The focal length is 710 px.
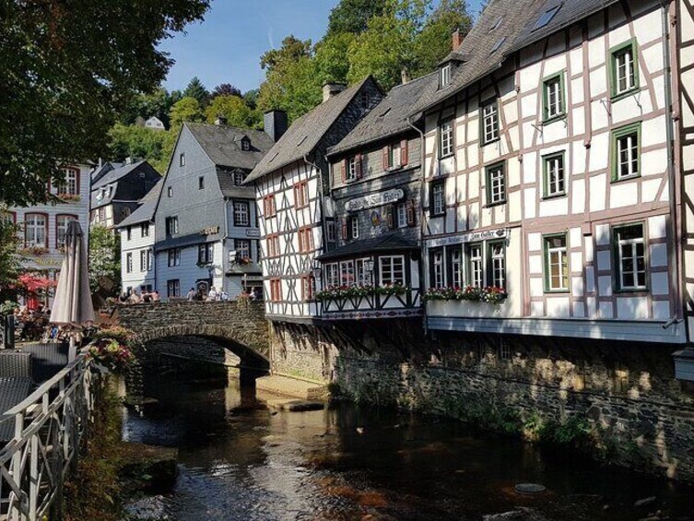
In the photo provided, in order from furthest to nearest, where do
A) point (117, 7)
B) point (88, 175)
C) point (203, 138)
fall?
1. point (203, 138)
2. point (88, 175)
3. point (117, 7)

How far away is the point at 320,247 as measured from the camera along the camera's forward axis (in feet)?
101

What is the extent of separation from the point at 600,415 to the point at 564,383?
1.47 meters

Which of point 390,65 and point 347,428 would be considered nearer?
point 347,428

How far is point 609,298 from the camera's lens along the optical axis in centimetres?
1657

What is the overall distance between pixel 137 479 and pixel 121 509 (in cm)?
490

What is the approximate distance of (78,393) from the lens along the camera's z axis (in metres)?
9.02

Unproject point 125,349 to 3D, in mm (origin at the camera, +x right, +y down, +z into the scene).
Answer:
(-4582, 1853, 14830)

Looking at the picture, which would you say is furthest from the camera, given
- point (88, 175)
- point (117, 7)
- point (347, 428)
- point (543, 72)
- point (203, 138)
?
point (203, 138)

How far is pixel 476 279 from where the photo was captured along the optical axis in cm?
2171

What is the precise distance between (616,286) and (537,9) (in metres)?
9.27

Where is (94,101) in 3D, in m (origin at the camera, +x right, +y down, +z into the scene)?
(-4.59, -2.88, 13.02)

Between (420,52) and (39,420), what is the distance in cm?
4417

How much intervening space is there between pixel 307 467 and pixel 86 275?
327 inches

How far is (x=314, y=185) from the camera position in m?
31.4

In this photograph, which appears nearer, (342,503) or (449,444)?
(342,503)

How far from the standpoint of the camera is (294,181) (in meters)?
33.4

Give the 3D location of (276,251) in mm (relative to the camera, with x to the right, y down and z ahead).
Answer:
(-3540, -460, 35579)

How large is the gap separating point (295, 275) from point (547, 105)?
16998 mm

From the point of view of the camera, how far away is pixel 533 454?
18.5m

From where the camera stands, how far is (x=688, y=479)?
1499 centimetres

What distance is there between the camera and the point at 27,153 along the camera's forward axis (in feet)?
46.6

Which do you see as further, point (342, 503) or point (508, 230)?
point (508, 230)
